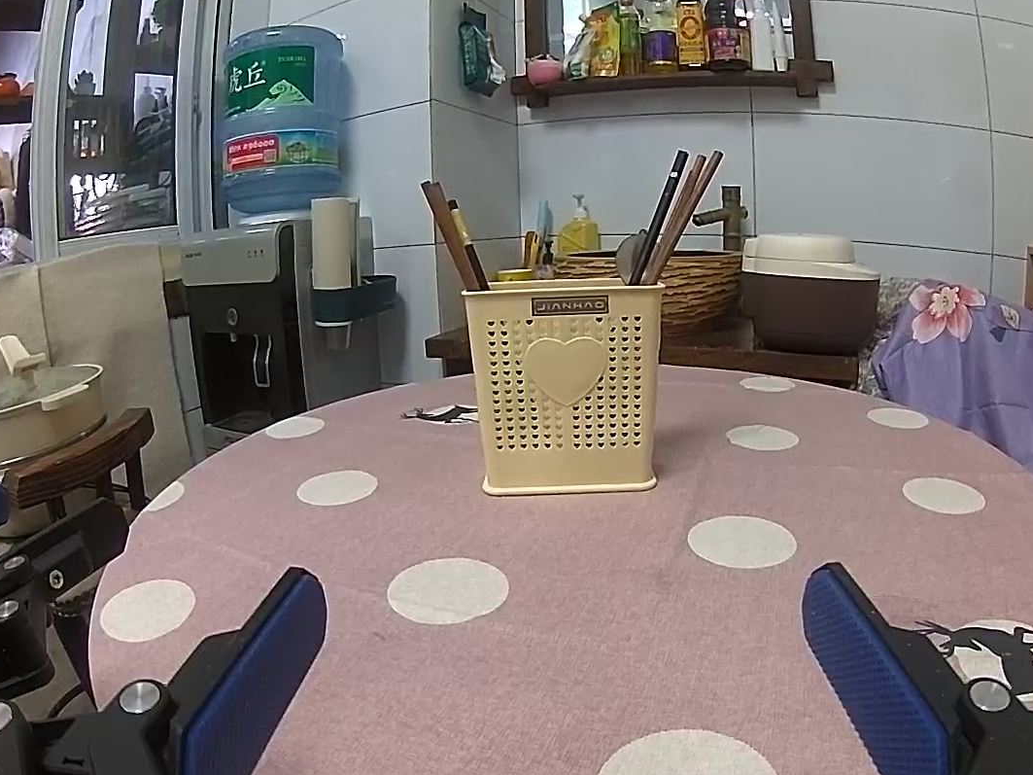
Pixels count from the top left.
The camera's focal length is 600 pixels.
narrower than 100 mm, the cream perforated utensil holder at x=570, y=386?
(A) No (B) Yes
(A)
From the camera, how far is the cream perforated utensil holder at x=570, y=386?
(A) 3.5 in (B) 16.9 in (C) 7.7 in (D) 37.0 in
(B)
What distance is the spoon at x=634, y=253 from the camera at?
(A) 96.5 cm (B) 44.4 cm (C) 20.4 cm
(B)
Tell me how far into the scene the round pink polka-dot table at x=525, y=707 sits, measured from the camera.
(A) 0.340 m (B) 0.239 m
(B)
